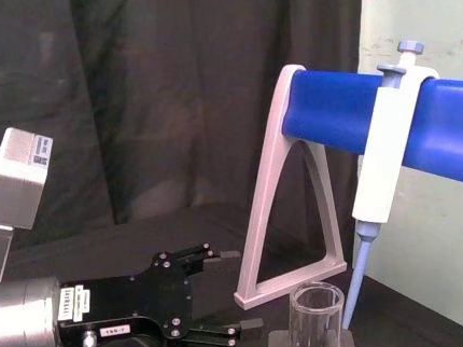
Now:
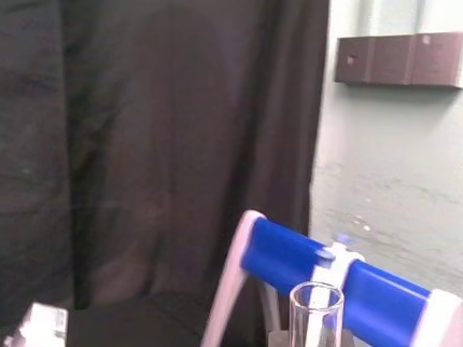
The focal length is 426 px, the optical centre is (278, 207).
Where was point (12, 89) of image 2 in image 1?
out of view
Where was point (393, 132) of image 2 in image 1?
out of view
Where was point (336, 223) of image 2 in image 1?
hidden
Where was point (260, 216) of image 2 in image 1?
[299, 68]
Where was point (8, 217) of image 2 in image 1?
[26, 121]
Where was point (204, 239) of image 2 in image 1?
[243, 142]
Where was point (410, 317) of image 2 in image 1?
out of view
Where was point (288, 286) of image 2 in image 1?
[341, 138]
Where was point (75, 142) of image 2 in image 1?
[86, 32]
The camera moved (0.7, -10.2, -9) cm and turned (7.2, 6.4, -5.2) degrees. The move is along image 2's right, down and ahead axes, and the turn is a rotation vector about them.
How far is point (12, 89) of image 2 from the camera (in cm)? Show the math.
In image 1: out of view, so can't triangulate
Depth ≈ 62.8 cm
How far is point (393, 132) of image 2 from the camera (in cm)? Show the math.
In image 1: out of view, so can't triangulate
Depth ≈ 83.2 cm
